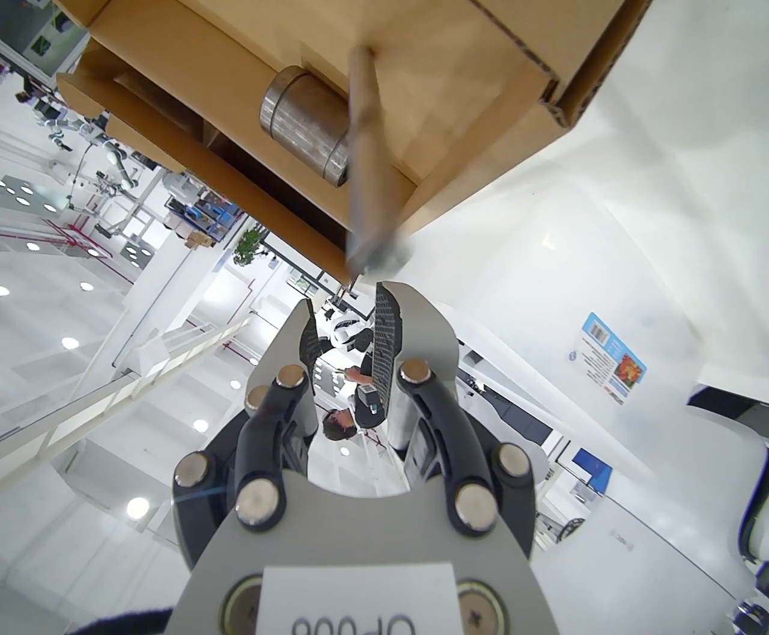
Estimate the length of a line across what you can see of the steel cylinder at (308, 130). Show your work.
Actual size ≈ 5.4 cm
Edge pixels: (291, 153), (339, 91)
Size in pixels = √((339 - 291)² + (153 - 91)²) = 78 px
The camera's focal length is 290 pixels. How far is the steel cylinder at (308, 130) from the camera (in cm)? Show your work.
Distance = focal length × actual size / size in pixels = 290 × 5.4 / 78 = 20.1 cm
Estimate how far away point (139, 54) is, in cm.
21.1
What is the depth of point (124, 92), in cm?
24.3
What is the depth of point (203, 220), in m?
5.508
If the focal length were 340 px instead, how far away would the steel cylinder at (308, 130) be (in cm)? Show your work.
Distance = focal length × actual size / size in pixels = 340 × 5.4 / 78 = 23.5 cm
